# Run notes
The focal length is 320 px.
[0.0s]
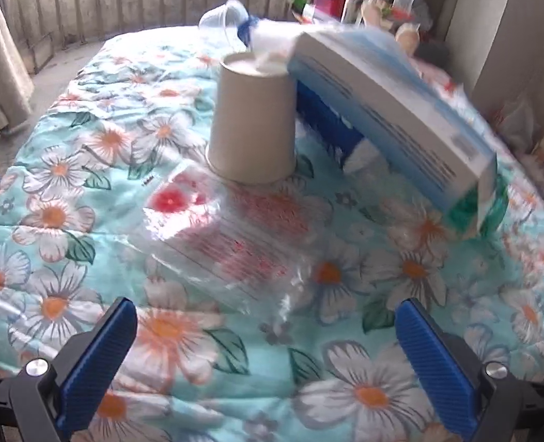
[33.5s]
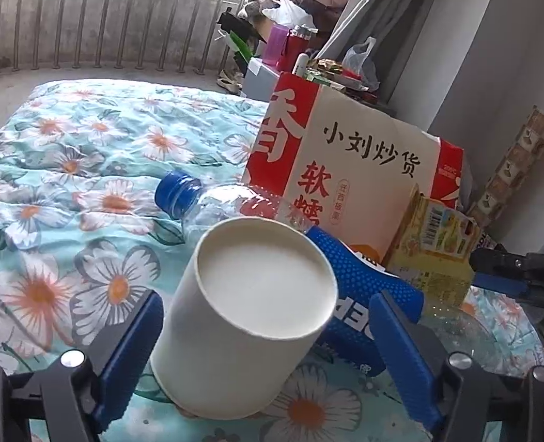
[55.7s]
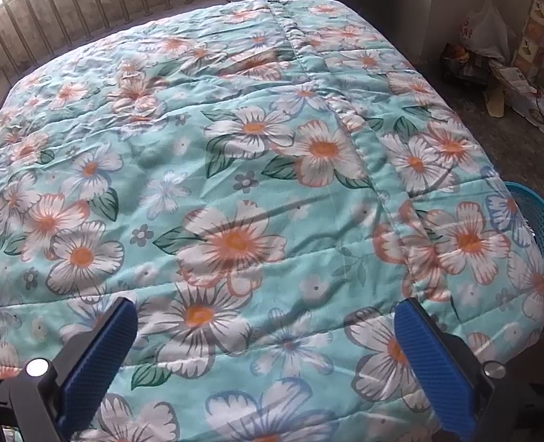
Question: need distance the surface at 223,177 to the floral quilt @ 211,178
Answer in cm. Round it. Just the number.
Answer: 1

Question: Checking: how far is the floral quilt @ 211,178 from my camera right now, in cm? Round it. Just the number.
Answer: 23

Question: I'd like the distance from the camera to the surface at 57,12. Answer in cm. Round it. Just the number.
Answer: 139

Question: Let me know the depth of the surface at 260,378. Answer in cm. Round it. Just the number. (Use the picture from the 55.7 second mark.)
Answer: 16

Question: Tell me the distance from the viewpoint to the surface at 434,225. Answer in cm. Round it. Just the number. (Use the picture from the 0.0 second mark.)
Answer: 23

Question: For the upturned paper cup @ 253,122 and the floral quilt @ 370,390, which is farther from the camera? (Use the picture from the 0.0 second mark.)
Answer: upturned paper cup

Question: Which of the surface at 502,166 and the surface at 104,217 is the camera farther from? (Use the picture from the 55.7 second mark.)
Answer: surface at 502,166

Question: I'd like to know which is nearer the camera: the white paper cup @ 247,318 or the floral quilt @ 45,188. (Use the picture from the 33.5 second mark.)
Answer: white paper cup

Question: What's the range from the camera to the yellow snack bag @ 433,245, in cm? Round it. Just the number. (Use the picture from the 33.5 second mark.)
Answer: 21

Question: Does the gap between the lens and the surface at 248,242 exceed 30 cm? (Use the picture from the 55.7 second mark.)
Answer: No.

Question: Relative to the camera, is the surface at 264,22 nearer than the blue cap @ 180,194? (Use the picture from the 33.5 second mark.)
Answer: No.

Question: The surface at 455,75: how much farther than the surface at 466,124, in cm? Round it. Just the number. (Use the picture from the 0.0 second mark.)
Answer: 102

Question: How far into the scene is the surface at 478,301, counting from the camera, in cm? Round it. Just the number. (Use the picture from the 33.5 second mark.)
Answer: 27

